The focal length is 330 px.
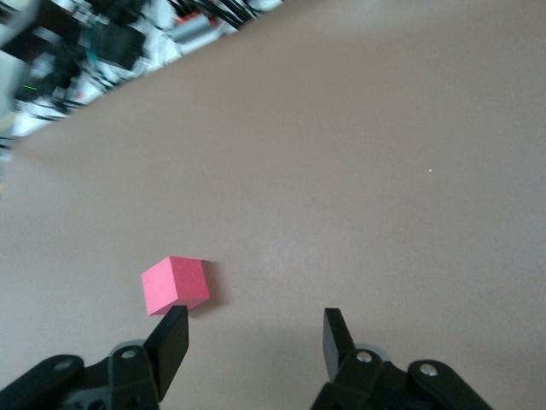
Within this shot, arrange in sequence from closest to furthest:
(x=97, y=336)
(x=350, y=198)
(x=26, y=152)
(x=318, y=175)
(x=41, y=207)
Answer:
(x=350, y=198) → (x=318, y=175) → (x=97, y=336) → (x=41, y=207) → (x=26, y=152)

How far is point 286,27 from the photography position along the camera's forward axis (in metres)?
0.483

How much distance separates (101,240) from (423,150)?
572mm

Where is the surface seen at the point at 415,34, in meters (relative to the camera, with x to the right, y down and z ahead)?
(0.160, -0.198, 0.373)

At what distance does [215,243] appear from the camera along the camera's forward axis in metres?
0.470

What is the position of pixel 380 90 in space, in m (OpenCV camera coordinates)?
(0.122, -0.137, 0.383)

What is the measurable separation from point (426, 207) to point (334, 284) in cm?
12.6

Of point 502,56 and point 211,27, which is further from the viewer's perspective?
point 211,27

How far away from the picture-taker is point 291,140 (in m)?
0.437

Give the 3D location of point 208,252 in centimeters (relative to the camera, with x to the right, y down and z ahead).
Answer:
(-9.6, 6.2, 47.3)

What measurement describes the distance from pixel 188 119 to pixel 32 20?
58.4 cm

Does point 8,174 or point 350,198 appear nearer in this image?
point 350,198

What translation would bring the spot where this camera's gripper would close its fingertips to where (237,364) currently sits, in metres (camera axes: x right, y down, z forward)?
(-0.037, 0.131, 0.246)

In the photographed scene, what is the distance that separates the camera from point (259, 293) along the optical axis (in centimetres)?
41.5

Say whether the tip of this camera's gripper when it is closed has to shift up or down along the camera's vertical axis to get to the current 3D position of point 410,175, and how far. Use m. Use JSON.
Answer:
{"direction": "up", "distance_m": 0.097}

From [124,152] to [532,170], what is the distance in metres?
0.638

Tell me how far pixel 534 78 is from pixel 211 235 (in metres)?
0.408

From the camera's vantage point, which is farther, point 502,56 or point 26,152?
point 26,152

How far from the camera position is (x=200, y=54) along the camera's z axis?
1.903ft

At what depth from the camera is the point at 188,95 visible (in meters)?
0.575

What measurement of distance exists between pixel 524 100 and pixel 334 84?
0.201m

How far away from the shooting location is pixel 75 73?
83.2cm

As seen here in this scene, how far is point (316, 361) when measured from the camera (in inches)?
14.13

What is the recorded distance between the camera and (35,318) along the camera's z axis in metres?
0.694

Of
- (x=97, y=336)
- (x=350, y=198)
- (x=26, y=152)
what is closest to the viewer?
(x=350, y=198)

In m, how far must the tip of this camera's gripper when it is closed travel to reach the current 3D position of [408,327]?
0.213

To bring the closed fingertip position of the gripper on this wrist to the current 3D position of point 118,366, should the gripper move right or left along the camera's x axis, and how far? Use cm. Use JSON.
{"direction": "left", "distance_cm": 4.0}
